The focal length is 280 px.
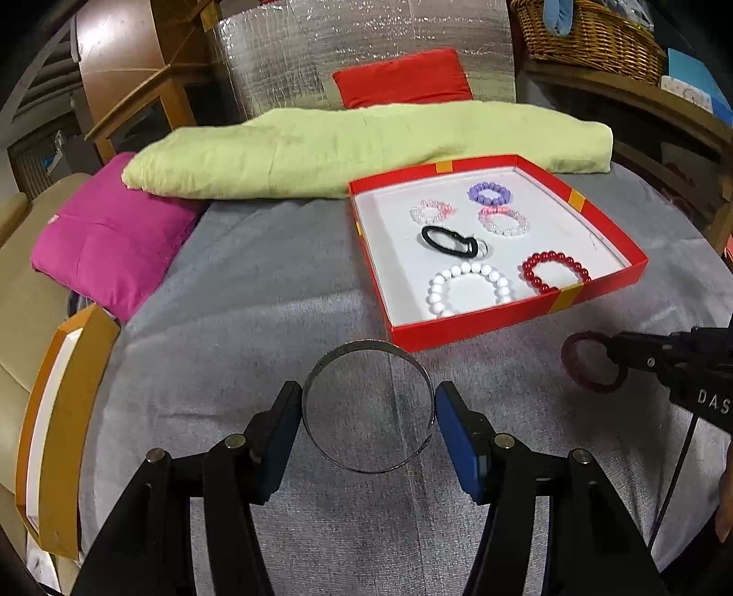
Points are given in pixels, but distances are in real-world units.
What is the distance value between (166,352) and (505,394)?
313mm

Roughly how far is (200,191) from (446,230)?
362mm

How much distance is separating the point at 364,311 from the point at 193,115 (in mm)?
886

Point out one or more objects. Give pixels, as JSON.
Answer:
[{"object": "metal bangle", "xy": [367, 408]}]

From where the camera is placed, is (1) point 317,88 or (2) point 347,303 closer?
(2) point 347,303

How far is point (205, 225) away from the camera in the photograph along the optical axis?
399 millimetres

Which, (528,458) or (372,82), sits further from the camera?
(372,82)

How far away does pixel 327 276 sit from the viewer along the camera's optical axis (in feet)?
0.88

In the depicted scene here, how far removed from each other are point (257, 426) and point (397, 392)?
0.354 feet

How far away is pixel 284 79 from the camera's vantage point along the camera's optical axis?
665 millimetres

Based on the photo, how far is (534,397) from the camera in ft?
0.49

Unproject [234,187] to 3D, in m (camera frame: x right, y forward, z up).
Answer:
(-0.194, 0.353, 0.188)

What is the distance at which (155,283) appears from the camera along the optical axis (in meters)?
0.34

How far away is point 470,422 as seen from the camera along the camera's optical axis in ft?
0.29

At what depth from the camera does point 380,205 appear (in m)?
0.34

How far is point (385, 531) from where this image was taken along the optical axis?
119 mm

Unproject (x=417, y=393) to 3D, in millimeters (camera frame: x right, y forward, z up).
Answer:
(33, 173, -50)

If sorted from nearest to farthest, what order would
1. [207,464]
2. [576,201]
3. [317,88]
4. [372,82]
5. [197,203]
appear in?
[207,464] < [576,201] < [197,203] < [372,82] < [317,88]
